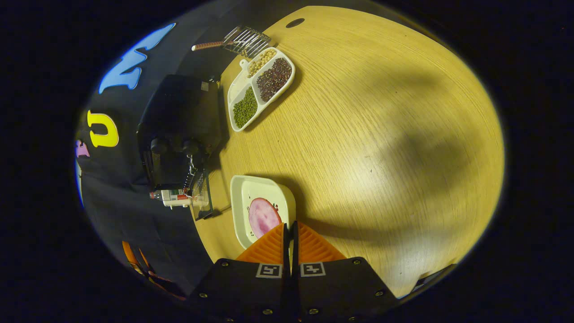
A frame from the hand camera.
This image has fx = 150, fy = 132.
What's the distance to the square white plate at column 251, row 198 from the camera position? No need to be exact. Use a full sentence.
Answer:
Along the camera's viewing axis, the square white plate at column 251, row 198 is 21 cm out.
Which lies at a shorter distance from the camera: point column 269, row 244 or the oven at column 179, row 129? Use a full sentence.
Answer:
The nearer to the camera, of point column 269, row 244 and the oven at column 179, row 129, is point column 269, row 244.
Pick the farther one: point column 237, row 154 or point column 329, row 89. Use a full sentence.
Answer:
Looking at point column 237, row 154 and point column 329, row 89, the one further back is point column 237, row 154.
What is the depth value of point column 254, row 64? No need to be exact. Use a full sentence.
Answer:
From where the picture was taken, point column 254, row 64 is about 20 cm away.
Is the gap between the camera and point column 332, row 161 smaller than 24 cm? (Y/N)
Answer:
Y
How far off is point column 311, row 205 from whoever took this picture? No need to be exact. Use a full sentence.
Answer:
As far as I can tell, point column 311, row 205 is 15 cm from the camera.
